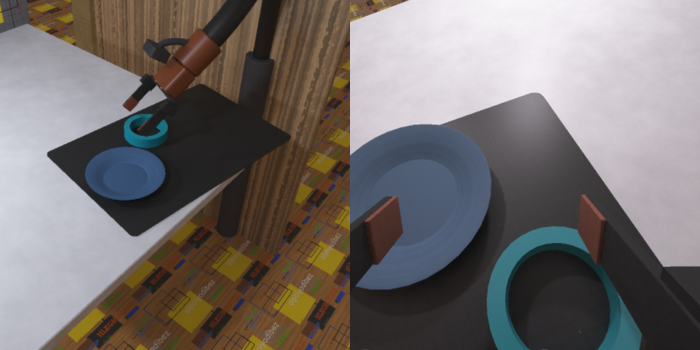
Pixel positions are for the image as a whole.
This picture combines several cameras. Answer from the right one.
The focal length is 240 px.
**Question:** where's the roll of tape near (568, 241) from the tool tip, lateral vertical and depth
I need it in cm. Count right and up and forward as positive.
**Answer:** [5.7, -3.8, 3.0]

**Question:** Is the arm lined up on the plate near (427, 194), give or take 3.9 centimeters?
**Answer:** no

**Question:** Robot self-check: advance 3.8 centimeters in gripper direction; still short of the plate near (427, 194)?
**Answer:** yes

